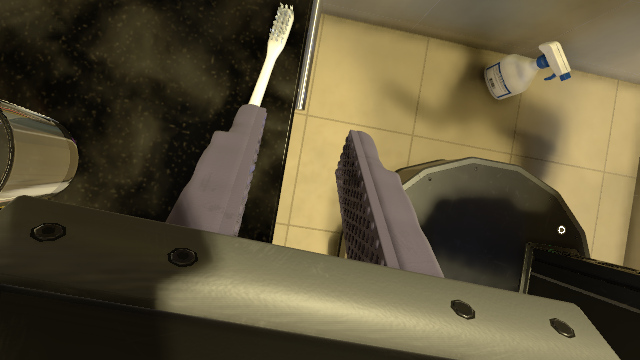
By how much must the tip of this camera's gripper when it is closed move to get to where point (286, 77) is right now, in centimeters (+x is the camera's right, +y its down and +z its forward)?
(-1.8, -6.2, 12.9)

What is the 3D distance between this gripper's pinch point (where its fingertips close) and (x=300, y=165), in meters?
0.934

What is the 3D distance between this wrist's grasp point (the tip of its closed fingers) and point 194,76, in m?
0.160

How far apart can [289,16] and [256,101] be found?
6.9 centimetres

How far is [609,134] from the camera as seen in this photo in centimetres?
123.5

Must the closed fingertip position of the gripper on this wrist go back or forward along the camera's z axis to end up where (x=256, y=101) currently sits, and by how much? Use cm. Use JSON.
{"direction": "forward", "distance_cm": 11.9}

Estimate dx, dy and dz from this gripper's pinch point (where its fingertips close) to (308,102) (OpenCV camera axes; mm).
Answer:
(-24, -196, 935)

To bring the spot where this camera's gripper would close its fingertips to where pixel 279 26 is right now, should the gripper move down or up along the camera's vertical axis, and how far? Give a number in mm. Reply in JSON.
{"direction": "up", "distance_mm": 95}

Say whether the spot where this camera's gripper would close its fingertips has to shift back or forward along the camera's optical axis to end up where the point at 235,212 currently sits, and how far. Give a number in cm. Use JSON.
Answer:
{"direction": "back", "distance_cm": 8.3}

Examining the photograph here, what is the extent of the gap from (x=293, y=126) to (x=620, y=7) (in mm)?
778

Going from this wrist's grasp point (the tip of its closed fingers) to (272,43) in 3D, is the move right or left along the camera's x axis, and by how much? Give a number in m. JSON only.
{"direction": "left", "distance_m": 0.028}

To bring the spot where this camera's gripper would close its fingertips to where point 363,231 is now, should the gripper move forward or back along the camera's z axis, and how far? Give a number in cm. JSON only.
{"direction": "back", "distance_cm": 6.1}

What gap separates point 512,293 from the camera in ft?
0.273

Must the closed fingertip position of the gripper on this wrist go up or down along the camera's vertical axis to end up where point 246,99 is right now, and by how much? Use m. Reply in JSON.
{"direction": "up", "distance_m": 0.044}

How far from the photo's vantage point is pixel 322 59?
1124 mm

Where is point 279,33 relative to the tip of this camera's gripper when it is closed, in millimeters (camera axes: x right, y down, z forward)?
(-23, -94, 124)

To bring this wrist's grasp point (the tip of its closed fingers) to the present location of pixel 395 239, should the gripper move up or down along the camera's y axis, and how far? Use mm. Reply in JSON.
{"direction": "down", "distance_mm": 33}

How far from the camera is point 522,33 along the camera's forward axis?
1.043 meters

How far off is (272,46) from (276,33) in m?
0.010

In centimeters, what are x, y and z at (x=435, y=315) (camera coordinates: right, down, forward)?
(2.0, 2.4, 7.1)
